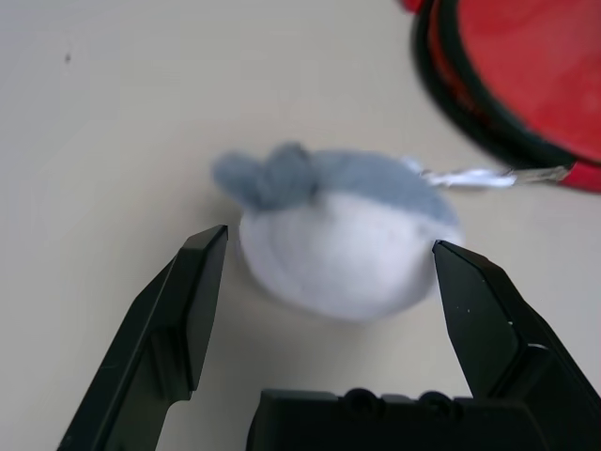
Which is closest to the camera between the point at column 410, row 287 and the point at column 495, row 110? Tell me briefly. That would be the point at column 410, row 287.
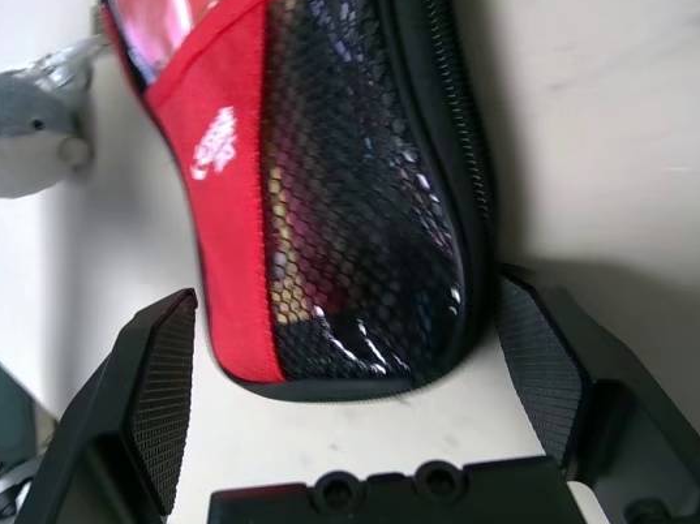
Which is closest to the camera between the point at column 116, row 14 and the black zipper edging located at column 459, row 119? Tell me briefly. That would be the black zipper edging located at column 459, row 119.
